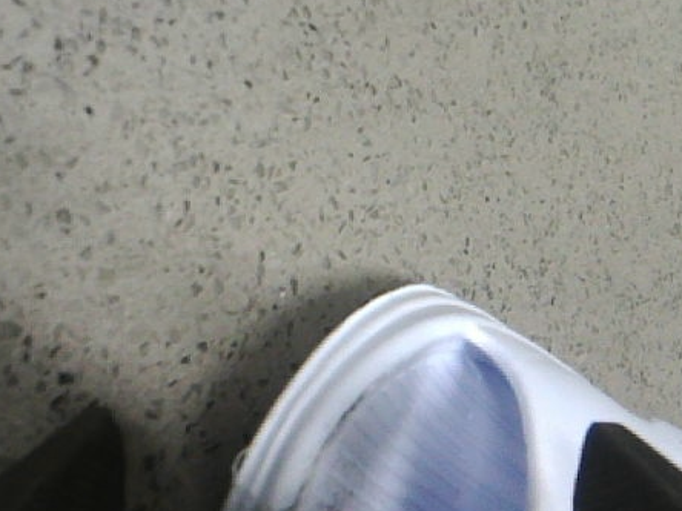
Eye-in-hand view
- Note to self: check how much farther the spot at pixel (633, 289) is from the camera than the spot at pixel (380, 335). (in mm) Number only.
= 119
- Note to self: check how much farther the spot at pixel (493, 313) is from the camera than the spot at pixel (331, 9). (in mm) Number only.
= 31
- Note to self: check how much farther the spot at pixel (254, 178) is from the camera than the spot at pixel (109, 333). (in mm) Number only.
= 24
- what is distance between the spot at pixel (143, 46) and the spot at pixel (254, 178)
(in mm) Number only.
= 33
- How far away does the spot at pixel (143, 46) sit from the point where this was shot? (in mm) Number only.
= 142
- Estimate the distance that separates the spot at pixel (331, 9) and the spot at pixel (109, 333). (in mm) Number only.
= 90
- What distance separates the spot at pixel (633, 289) from the spot at pixel (493, 313)? (in mm) Number only.
= 80
